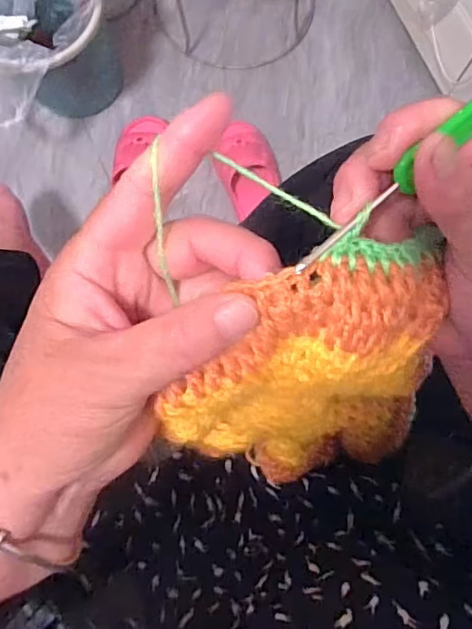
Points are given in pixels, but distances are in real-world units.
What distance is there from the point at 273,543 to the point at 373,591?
10.1cm

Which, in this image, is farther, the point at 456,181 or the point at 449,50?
the point at 449,50

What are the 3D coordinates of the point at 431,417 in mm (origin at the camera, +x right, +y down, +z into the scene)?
(126, 65, 335)

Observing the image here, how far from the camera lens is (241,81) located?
1.090 metres

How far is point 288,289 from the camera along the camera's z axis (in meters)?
0.171

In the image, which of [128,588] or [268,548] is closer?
[128,588]

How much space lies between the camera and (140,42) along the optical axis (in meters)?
1.111

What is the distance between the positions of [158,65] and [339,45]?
39.9cm

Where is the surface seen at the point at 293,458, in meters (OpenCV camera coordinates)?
(0.037, 0.085, 0.332)

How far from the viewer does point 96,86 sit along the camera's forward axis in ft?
3.480

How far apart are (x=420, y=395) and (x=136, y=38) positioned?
1068mm

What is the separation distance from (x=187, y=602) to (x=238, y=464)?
0.096m

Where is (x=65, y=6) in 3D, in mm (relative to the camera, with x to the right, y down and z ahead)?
(-328, -595, 988)

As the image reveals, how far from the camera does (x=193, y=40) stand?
1091 millimetres

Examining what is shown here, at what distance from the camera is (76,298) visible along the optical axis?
18.9 cm

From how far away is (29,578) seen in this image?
0.745 ft

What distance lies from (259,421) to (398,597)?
0.326 feet

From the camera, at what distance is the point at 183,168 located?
18.3 centimetres

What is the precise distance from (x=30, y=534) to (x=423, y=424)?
9.12 inches

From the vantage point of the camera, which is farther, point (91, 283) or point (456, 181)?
point (91, 283)

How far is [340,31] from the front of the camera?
1081 mm

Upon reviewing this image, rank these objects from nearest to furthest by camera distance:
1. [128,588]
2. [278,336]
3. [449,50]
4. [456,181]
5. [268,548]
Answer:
[456,181] < [278,336] < [128,588] < [268,548] < [449,50]

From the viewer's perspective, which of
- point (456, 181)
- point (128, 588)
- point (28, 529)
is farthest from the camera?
point (128, 588)
